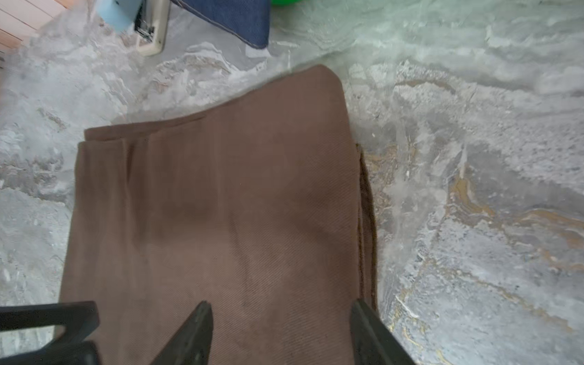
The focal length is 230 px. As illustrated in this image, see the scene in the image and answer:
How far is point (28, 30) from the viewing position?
0.474m

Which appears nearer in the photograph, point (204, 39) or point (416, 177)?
point (416, 177)

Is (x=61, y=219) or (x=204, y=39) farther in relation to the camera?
(x=61, y=219)

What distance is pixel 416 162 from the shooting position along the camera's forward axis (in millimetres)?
175

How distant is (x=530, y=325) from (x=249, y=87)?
10.41 inches

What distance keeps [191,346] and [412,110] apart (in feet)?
0.625

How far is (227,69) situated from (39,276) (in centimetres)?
41.4

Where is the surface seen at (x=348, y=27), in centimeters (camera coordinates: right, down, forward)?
(4.8, -12.7, 20.7)

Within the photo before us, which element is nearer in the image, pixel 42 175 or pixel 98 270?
pixel 98 270

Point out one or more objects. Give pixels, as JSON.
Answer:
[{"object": "trousers", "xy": [214, 212]}]

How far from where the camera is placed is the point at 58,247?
32.6cm

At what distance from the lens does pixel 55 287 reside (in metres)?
0.317

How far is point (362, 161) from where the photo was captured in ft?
0.614

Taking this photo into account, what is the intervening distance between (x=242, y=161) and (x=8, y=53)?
75.0cm

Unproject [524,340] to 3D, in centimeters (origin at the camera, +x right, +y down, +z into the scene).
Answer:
(13.4, 8.5, 14.3)

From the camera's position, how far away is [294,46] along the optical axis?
0.224 m

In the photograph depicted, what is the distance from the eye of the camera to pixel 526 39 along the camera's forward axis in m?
0.162

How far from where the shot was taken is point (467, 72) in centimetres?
17.1
